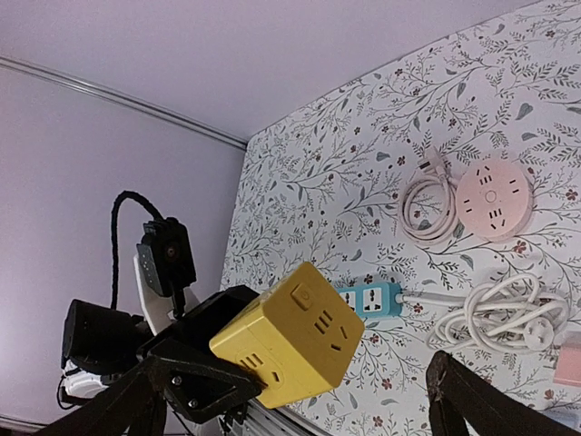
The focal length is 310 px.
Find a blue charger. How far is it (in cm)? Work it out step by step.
Position in the image: (372, 300)
Opposite edges: (369, 284), (369, 317)
Size in pixels = 317 − 284 = 33 px
Actual size ≈ 4.8 cm
Distance from the camera = focal length × actual size ÷ size in pixels = 310 × 4.8 ÷ 33 = 45.1 cm
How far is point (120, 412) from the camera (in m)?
0.064
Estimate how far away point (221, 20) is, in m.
0.508
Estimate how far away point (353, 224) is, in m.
0.542
